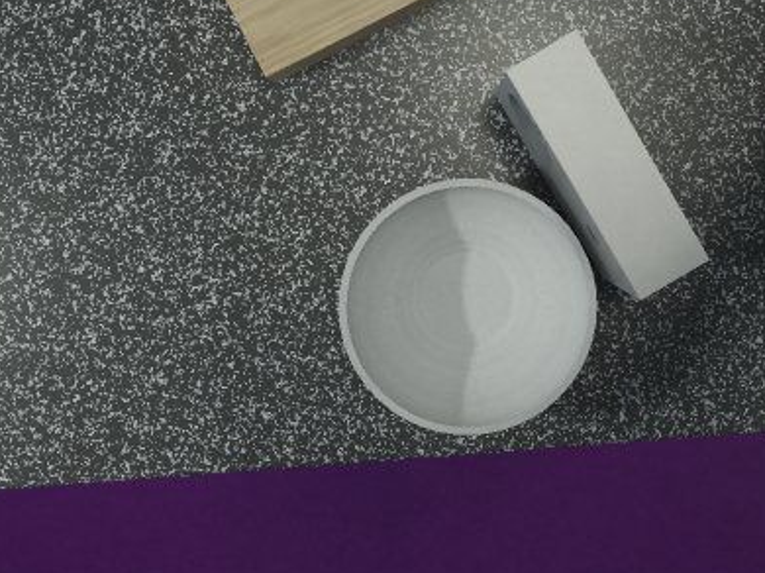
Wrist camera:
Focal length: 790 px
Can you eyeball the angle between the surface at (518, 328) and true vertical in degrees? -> About 60°
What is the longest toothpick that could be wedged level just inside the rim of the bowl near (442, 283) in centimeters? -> About 14.0 cm
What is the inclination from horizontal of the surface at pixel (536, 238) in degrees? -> About 42°
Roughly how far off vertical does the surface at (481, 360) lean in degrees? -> About 60°
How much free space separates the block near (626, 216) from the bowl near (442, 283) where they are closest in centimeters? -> About 0.6 cm
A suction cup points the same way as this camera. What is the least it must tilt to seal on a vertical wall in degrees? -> About 81°
